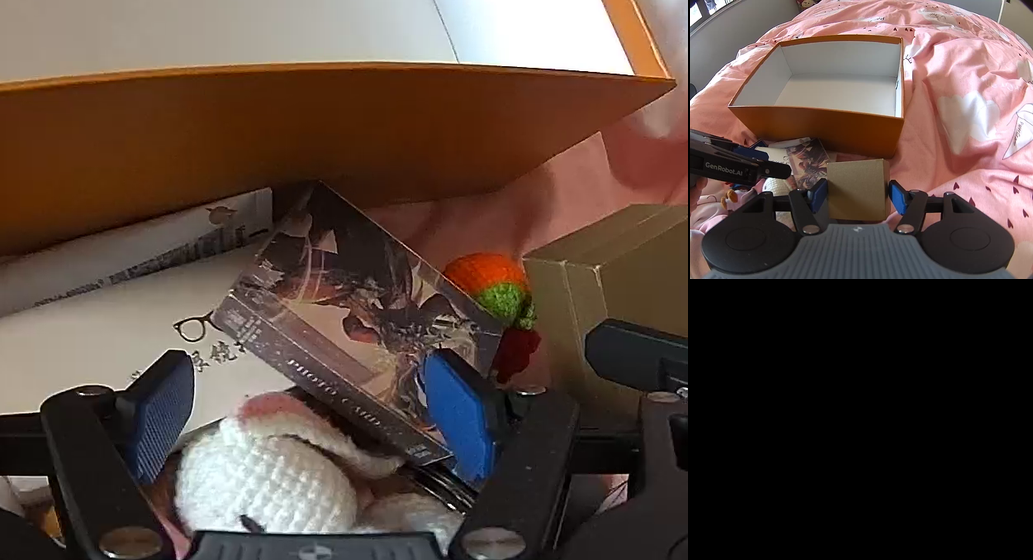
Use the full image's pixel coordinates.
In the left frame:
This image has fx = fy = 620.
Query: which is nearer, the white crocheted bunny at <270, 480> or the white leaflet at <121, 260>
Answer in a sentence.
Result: The white crocheted bunny at <270, 480> and the white leaflet at <121, 260> differ in depth, and the closer of them is the white crocheted bunny.
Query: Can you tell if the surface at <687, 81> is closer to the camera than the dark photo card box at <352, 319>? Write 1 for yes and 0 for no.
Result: 0
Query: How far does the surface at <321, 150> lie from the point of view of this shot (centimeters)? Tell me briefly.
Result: The surface at <321, 150> is at a depth of 18.5 cm.
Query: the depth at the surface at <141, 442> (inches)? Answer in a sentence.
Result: From the lens, the surface at <141, 442> is about 3.9 in away.
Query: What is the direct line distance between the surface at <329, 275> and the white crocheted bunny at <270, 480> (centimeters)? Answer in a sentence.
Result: From the surface at <329, 275> to the white crocheted bunny at <270, 480> it is 6.6 cm.
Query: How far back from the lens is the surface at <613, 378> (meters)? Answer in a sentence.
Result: The distance from the camera to the surface at <613, 378> is 0.170 m.
